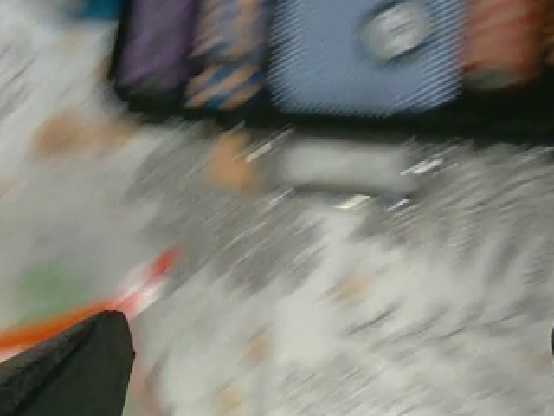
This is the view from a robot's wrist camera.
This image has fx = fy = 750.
Tell me how far into the scene the spot at pixel 108,156 sits, measured from the camera. In cm, please. Round it. Use a full sentence. The range from the camera to the spot at pixel 108,156 is 48 centimeters.
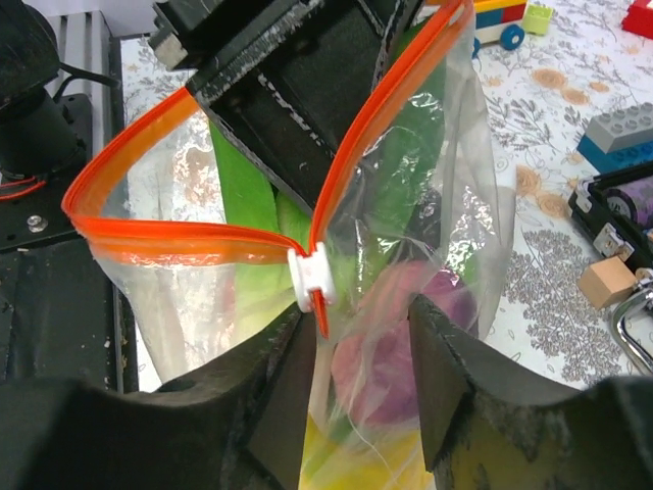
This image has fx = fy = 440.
Tell me how far into the scene the spot at pixel 546,338 sits, measured from the camera. In cm, please. Round it. Use a full sentence. The range from the camera to the spot at pixel 546,338 is 29 centimeters.
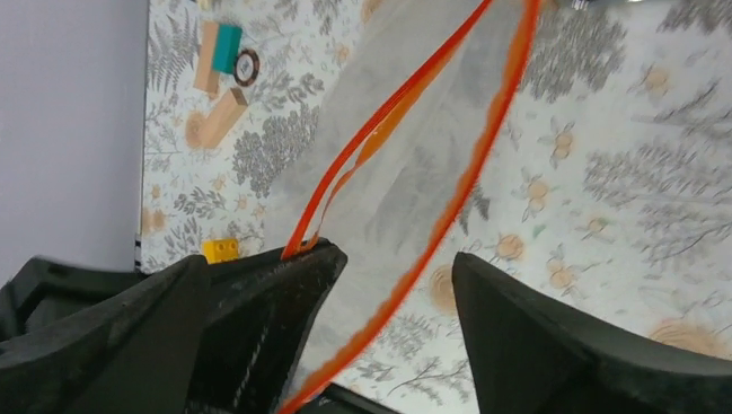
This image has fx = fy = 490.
Tell me how far into the scene the spot at pixel 721,16 sits, measured from the camera. In cm, please. Round it. Use a full sentence. The range from the camera to the spot at pixel 721,16 is 28 centimeters.
